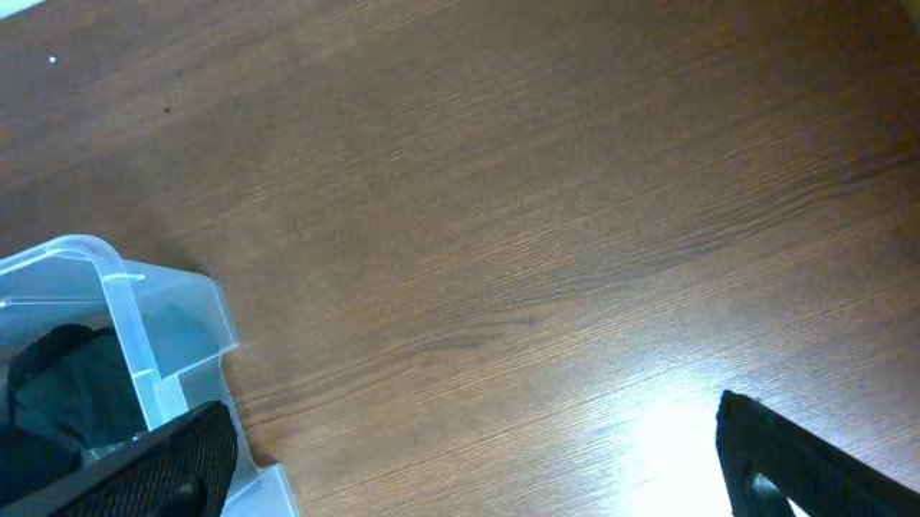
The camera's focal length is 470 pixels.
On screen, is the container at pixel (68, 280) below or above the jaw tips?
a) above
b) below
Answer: a)
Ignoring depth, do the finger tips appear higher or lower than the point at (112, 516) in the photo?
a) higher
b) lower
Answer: a)
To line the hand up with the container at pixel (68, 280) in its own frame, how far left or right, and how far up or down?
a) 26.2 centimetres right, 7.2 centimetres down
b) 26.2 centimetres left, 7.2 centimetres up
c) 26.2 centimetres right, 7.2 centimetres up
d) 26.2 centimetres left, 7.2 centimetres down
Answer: d)
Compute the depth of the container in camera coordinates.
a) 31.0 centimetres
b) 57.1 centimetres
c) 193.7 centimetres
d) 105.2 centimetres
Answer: a)
